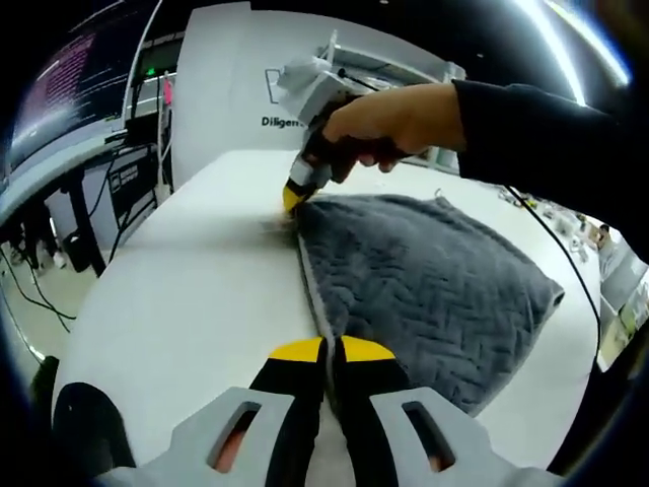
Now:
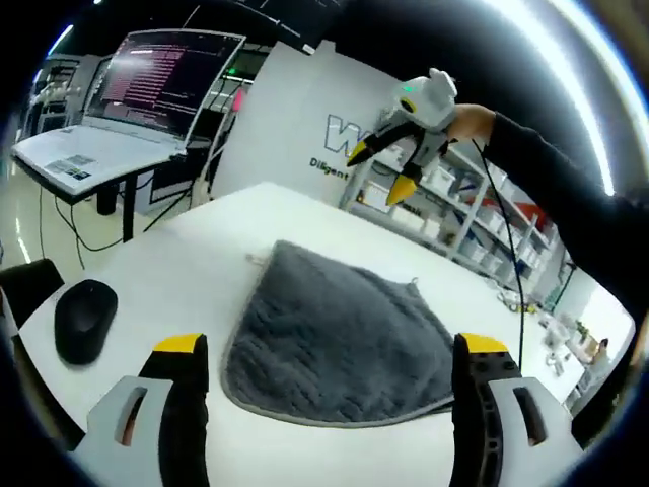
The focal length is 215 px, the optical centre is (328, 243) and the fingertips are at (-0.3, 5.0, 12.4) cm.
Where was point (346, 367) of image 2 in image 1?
[467, 314]
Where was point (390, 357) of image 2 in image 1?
[488, 280]
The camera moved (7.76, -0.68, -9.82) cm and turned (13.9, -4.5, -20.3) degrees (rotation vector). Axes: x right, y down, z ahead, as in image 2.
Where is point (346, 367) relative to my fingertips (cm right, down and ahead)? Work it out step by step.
Match in image 1: (467, 314)
Lens distortion: too large to triangulate
Estimated depth ≈ 21.5 cm
Right of the camera ≈ 2.0 cm
Down from the camera ≈ 14.2 cm
Offset = (right, down, depth) - fingertips = (2.0, 14.2, 21.5) - (-0.3, 5.0, 12.4) = (2.3, 9.2, 9.1) cm
Would closing now pinch that exact spot? no
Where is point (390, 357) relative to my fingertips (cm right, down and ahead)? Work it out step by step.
Match in image 1: (488, 280)
Lens distortion: too large to triangulate
Estimated depth ≈ 25.5 cm
Right of the camera ≈ 8.5 cm
Down from the camera ≈ 15.6 cm
Offset = (right, down, depth) - fingertips = (8.5, 15.6, 25.5) - (-0.3, 5.0, 12.4) = (8.8, 10.6, 13.1) cm
Would closing now pinch that exact spot? no
